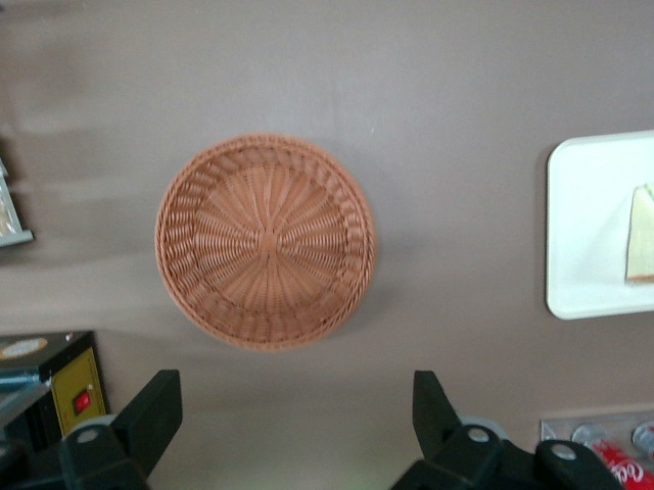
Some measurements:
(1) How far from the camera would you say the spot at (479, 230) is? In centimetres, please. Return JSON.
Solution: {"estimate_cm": 57.6}
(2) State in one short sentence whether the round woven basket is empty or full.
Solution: The round woven basket is empty.
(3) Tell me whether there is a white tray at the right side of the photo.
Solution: Yes, there is.
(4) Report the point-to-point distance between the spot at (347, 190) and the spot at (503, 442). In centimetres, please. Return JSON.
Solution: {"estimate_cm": 43.0}
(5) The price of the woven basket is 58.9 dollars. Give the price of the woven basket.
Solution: 58.9 dollars
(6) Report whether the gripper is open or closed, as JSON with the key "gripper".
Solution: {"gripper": "open"}
